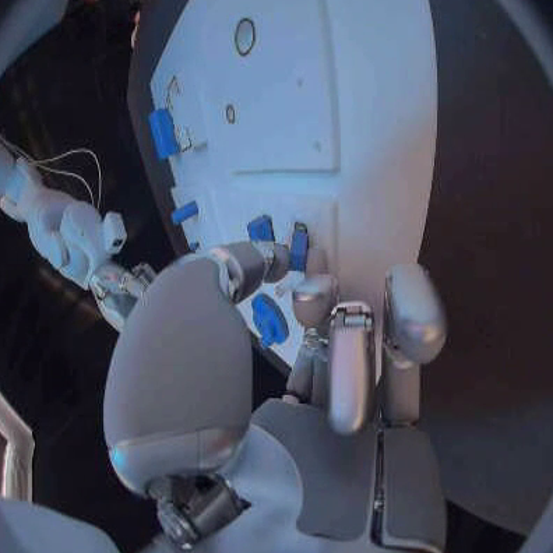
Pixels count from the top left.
(1) What's the depth to the disc at pixel x=268, y=321?
Solution: About 24.3cm
(2) I want to know how far the spot at x=267, y=138 is from the camera.
Solution: About 12.7cm
(3) How much is the distance from the spot at x=212, y=94 to the disc at pixel x=268, y=321?
Solution: About 21.5cm
(4) The spot at x=370, y=242 is how far from the camera?
Solution: About 11.2cm
(5) I'd like to know the distance between the spot at x=250, y=171 and the spot at x=118, y=320.
Solution: About 29.4cm
(6) Depth reading at the spot at x=212, y=94?
Solution: About 14.5cm
